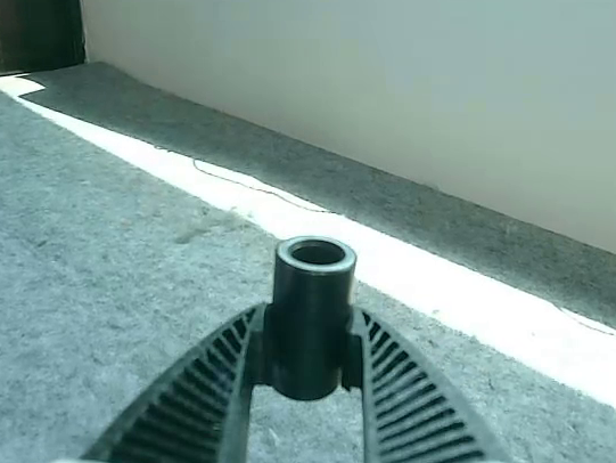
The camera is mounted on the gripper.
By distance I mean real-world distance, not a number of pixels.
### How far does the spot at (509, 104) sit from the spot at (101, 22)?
54.0 centimeters.

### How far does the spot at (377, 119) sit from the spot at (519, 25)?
15.6 centimeters.

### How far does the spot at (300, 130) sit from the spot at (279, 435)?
38.1 centimeters.

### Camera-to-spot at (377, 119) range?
51.0 centimeters.

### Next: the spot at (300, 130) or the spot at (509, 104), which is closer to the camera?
The spot at (509, 104).

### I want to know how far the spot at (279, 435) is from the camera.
25.4 centimeters.

